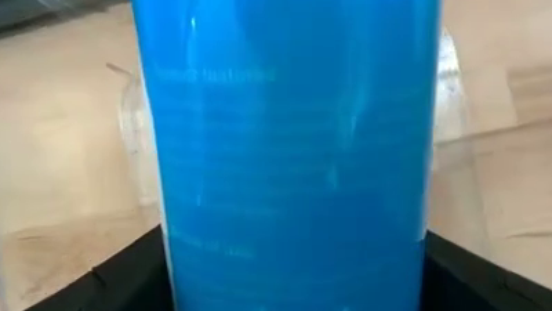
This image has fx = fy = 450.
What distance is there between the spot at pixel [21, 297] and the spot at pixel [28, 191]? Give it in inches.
Approximately 2.2 in.
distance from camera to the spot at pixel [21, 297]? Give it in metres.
Approximately 0.223 m.
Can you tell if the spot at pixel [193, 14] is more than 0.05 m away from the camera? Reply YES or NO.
YES.
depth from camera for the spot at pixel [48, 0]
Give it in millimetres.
Approximately 211 mm.
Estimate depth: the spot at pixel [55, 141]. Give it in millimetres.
Approximately 221 mm.
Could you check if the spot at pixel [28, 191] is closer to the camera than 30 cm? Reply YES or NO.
YES.
